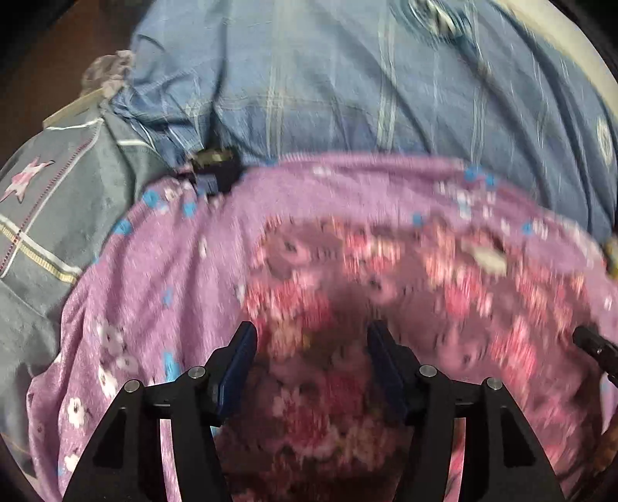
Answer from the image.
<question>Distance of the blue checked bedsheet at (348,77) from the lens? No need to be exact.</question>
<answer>Approx. 25 centimetres</answer>
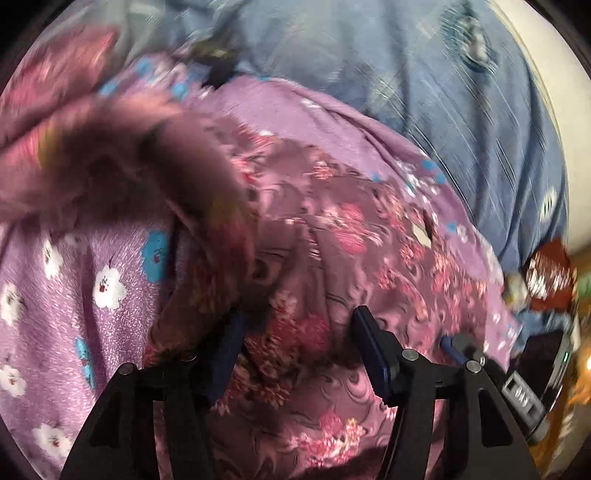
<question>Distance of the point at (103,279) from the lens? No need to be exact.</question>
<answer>Approx. 12 centimetres</answer>
